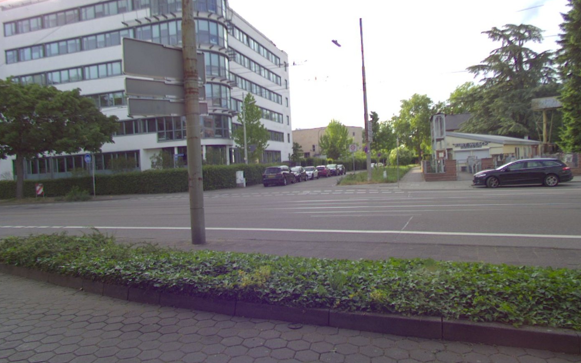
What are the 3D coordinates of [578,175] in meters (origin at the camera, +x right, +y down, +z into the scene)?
(17.80, -0.37, 26.07)

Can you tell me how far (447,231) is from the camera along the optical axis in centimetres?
1011

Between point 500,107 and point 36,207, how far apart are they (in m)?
67.2

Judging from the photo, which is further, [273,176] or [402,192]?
[273,176]

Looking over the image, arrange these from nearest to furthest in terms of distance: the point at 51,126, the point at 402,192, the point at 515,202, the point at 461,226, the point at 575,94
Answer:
the point at 461,226 → the point at 515,202 → the point at 402,192 → the point at 51,126 → the point at 575,94

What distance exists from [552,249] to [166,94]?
26.5 feet

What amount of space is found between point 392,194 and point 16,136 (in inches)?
1053

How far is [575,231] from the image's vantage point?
9300 millimetres

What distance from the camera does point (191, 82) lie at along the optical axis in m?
9.12

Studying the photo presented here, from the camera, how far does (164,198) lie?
29479 mm

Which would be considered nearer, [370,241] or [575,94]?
[370,241]

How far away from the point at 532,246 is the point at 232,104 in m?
47.3

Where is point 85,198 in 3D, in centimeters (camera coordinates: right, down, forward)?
(-1504, 122, 3014)

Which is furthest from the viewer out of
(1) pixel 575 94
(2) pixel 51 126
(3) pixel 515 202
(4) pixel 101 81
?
(4) pixel 101 81

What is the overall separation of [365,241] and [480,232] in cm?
279

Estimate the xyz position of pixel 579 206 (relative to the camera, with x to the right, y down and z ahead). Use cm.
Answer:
(879, 73, 1284)

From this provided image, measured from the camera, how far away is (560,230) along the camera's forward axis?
9.52m

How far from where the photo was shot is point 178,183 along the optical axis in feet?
105

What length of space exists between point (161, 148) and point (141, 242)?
3281cm

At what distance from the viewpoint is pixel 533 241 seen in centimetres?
859

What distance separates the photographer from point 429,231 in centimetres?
1024

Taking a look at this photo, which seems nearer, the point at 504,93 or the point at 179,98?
the point at 179,98

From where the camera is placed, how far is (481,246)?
788cm
